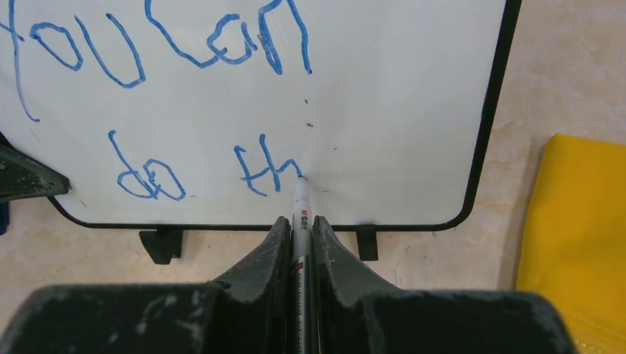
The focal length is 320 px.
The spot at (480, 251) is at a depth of 226mm.
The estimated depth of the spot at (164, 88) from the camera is 168mm.
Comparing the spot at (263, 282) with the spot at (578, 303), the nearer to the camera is the spot at (263, 282).
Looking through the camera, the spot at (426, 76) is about 146mm away.
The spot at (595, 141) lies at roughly 215mm from the camera.
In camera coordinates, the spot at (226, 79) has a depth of 160mm.
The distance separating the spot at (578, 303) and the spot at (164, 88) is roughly 260mm.
